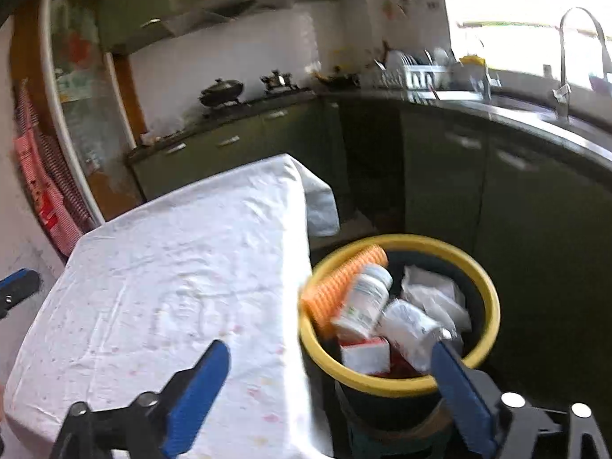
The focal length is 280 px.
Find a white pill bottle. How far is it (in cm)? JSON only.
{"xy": [368, 295], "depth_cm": 30.1}
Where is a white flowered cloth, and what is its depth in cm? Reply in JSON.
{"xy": [210, 261], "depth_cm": 33.2}
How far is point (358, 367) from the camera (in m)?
0.28
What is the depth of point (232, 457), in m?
0.15
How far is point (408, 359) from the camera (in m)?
0.27
